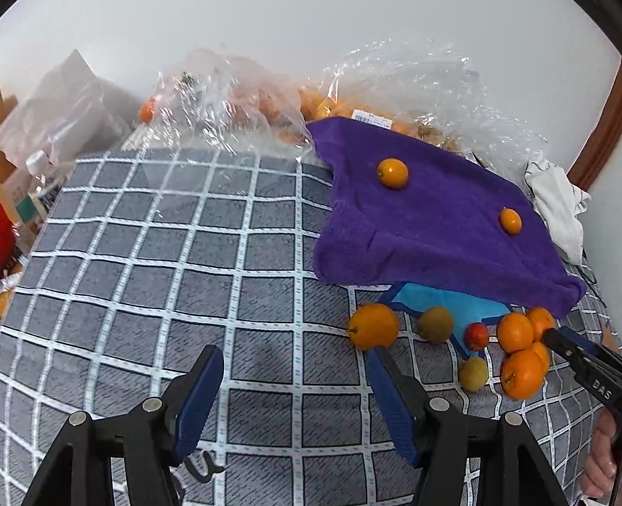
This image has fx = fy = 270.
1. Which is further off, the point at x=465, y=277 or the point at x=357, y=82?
The point at x=357, y=82.
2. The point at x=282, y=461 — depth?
116 millimetres.
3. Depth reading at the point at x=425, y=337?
183 millimetres.
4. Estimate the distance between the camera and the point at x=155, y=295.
161 millimetres.
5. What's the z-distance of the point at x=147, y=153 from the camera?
233 millimetres.
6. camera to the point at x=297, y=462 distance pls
118 millimetres.
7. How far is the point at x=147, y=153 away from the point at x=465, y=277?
323 millimetres.
